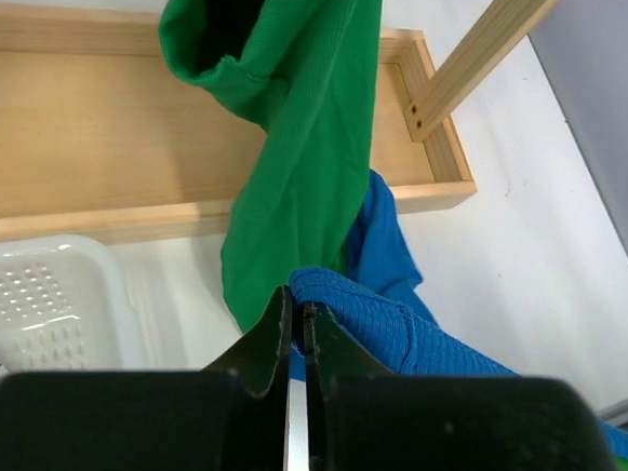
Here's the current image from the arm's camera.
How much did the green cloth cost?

Can't tell from the photo

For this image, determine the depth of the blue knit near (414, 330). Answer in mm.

around 129 millimetres

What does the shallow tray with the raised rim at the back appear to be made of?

It appears to be made of light-coloured wood.

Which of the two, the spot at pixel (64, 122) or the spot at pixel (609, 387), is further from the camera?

the spot at pixel (609, 387)

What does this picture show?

A dark gripper holds a piece of blue fabric above a white surface, with green fabric, more blue fabric, a wooden tray-like frame and a white perforated container nearby.

